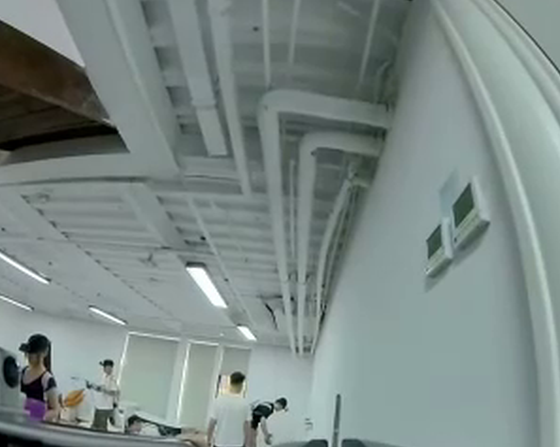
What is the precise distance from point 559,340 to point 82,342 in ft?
18.150

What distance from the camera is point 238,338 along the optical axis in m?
3.789

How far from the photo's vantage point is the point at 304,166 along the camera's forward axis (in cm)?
139.2

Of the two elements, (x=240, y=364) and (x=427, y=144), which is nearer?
(x=427, y=144)

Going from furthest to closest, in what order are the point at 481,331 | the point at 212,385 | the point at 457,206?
the point at 212,385, the point at 457,206, the point at 481,331

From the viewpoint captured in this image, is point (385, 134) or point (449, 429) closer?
point (449, 429)

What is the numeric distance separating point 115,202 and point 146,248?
2.040 ft

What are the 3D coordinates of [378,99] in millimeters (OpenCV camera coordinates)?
(379, -527, 1141)

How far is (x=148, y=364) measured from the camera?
3.867 m

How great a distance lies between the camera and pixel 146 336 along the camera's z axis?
160.75 inches

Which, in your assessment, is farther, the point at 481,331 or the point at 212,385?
the point at 212,385

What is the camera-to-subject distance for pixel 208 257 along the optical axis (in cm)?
298.0

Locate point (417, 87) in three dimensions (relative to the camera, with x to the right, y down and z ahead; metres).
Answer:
(0.377, -0.415, 0.774)

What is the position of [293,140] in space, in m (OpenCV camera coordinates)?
(0.056, -0.393, 1.391)

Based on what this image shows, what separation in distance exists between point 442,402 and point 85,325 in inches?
212.45

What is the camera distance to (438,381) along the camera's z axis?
36.4 cm

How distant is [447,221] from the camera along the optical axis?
45.0 cm

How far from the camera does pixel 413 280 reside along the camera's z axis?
0.583 meters

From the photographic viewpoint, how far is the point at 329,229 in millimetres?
1708

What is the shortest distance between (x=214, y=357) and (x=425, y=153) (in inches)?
157.96

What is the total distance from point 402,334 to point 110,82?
5.165 ft

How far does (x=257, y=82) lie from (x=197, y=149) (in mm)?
532

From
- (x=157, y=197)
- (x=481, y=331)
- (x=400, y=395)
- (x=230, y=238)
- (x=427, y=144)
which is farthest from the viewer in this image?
(x=230, y=238)
